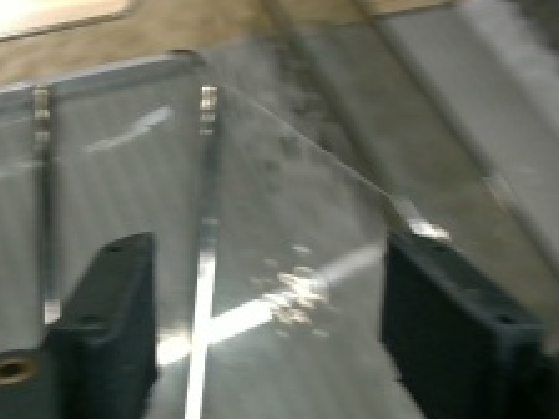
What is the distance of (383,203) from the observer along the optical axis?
18.9 cm

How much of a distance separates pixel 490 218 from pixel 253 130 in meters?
0.11

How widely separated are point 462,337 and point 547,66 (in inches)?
11.97

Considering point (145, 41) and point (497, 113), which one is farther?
point (497, 113)

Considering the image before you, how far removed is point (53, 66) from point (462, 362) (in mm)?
242

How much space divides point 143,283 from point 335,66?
0.20 m

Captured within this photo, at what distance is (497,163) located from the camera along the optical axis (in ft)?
1.03

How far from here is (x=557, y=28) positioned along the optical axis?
0.32 metres

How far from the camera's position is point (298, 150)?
22.8cm

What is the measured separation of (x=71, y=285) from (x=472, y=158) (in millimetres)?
162

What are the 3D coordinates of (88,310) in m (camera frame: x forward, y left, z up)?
(0.073, 0.027, -0.014)

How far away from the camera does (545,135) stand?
13.19 inches

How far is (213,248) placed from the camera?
9.35 inches

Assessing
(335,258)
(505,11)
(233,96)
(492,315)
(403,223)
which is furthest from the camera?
(505,11)

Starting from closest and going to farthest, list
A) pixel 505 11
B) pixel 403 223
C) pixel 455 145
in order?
pixel 403 223 → pixel 455 145 → pixel 505 11

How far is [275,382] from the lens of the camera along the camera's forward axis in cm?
21.4

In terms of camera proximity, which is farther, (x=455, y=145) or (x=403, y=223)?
(x=455, y=145)

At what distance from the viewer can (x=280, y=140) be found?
0.24 m

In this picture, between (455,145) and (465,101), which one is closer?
(455,145)

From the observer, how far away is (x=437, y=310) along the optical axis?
8.3 cm

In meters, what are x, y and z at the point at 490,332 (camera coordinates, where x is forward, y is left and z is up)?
(0.072, -0.027, -0.016)

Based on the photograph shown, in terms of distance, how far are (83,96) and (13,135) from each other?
4.0cm

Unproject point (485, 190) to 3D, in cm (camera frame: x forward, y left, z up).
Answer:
(20.1, -7.3, 0.6)
